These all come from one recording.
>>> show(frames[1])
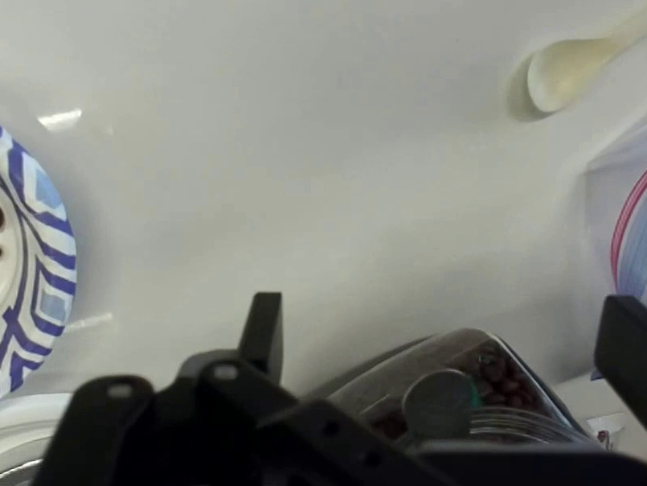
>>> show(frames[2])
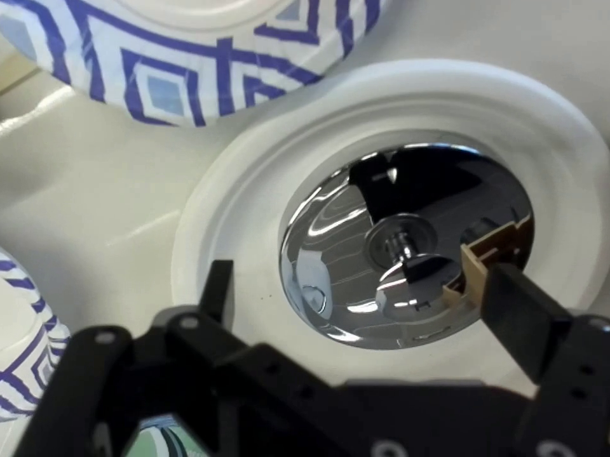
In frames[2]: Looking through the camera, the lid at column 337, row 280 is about 26 centimeters away.
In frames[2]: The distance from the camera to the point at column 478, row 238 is 24 centimeters.
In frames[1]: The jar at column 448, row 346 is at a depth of 31 centimeters.
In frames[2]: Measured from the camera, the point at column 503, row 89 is 20 centimeters away.
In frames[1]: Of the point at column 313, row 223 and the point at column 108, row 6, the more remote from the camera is the point at column 313, row 223.
